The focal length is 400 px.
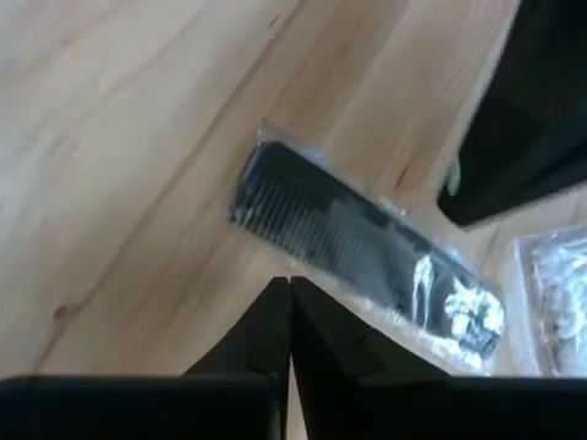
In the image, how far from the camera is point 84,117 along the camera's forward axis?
0.325ft

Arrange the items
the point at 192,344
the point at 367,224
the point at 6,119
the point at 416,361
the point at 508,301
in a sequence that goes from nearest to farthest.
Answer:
1. the point at 416,361
2. the point at 6,119
3. the point at 192,344
4. the point at 367,224
5. the point at 508,301

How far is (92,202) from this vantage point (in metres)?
0.10

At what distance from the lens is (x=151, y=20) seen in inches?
4.29

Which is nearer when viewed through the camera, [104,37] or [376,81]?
[104,37]

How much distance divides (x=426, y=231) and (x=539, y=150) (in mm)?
52

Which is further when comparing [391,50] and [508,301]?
[508,301]

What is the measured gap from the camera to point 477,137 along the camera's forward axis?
11.8 centimetres

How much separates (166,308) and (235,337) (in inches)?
1.84

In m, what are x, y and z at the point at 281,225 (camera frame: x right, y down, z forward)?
(-0.004, 0.002, 0.125)

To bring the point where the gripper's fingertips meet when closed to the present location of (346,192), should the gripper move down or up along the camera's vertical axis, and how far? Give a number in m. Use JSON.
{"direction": "up", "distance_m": 0.030}

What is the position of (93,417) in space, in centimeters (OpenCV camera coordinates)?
(-1.8, 1.7, 3.3)

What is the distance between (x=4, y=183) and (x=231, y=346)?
7.1 cm

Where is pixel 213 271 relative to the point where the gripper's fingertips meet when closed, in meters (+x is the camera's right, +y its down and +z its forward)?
(-0.024, -0.005, 0.005)

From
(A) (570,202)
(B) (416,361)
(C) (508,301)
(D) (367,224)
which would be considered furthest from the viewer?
(A) (570,202)

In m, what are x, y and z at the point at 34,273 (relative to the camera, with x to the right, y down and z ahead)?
(-0.064, 0.013, 0.091)

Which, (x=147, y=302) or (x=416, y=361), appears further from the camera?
(x=147, y=302)

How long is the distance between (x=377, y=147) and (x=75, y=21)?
103 mm

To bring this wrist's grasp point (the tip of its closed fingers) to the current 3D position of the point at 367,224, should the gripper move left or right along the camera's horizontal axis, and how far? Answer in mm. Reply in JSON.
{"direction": "right", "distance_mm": 25}

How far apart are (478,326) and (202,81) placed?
142 mm

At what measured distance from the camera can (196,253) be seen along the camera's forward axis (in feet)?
0.37

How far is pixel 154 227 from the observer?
0.11 m

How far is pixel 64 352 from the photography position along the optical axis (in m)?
0.09

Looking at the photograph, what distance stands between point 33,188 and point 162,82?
45 millimetres

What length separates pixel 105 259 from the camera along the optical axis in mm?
100

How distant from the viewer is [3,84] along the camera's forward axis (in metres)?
0.09

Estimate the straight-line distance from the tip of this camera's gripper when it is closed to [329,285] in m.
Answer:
0.03
